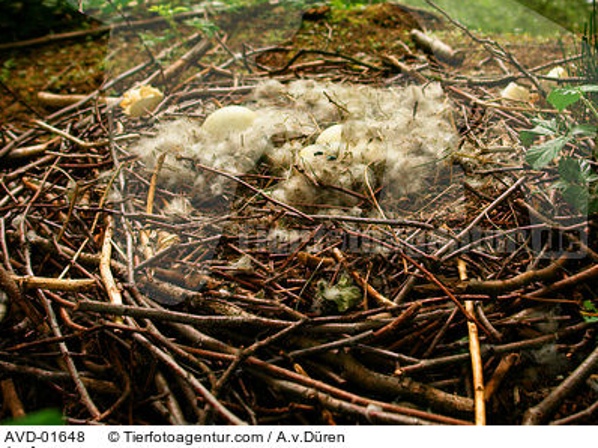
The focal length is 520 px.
(1) Say how far the dry stick at (301, 379) is from the white down in nest at (313, 143). Answer in metres.
Solution: 0.532 m.
(2) Please estimate the real-world length of the white down in nest at (313, 143), taking its longest visible dimension. Answer in metres.
Solution: 0.707 m.
